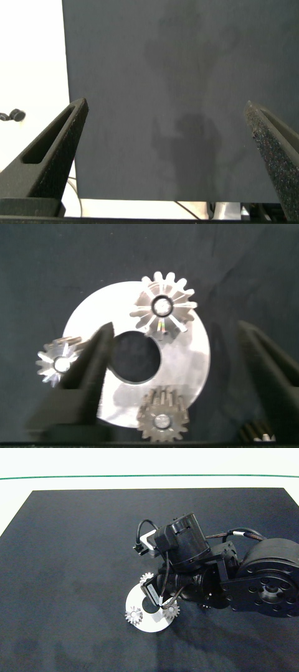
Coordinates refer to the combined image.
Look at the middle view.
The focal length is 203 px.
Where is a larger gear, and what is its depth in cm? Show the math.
Pixel: (162, 422)
Endpoints: (137, 414), (187, 414)
Size in pixels = 187 − 137 = 50 px
Real size ≈ 3.9 cm
Depth = focal length × real size ÷ size in pixels = 203 × 3.9 ÷ 50 = 15.8 cm
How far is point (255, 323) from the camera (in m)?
0.18
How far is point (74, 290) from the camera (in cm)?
18.7
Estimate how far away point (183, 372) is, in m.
0.18
